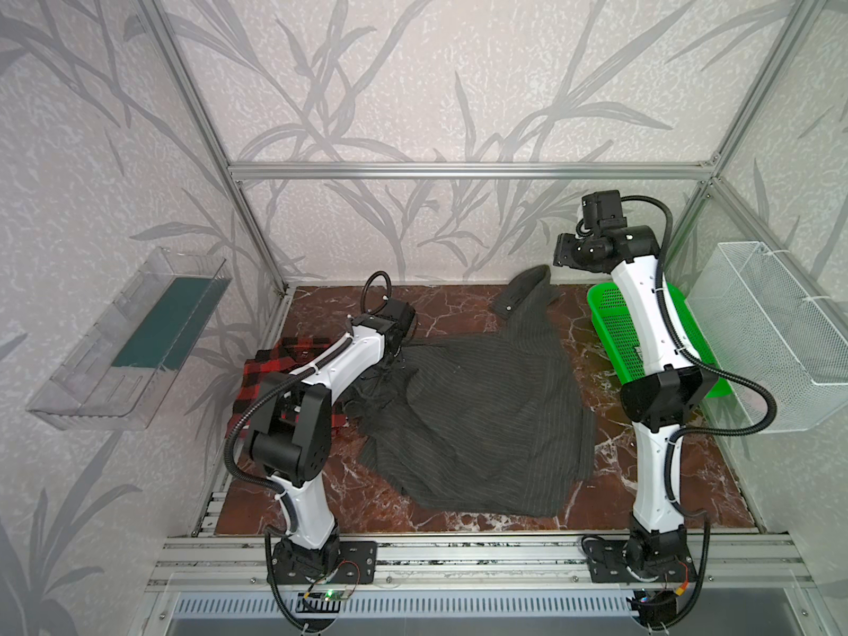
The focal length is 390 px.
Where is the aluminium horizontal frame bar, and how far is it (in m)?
(240, 174), 0.967 m
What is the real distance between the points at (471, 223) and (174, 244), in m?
0.722
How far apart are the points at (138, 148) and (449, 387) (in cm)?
80.8
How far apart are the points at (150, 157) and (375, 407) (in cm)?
68.6
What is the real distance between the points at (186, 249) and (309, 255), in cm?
37.8
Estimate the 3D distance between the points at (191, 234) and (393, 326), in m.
0.546
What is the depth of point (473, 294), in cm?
123.1
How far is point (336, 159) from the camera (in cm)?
97.1
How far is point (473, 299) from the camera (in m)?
1.214
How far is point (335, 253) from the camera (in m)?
1.204
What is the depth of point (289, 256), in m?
1.211
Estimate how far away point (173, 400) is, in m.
0.817
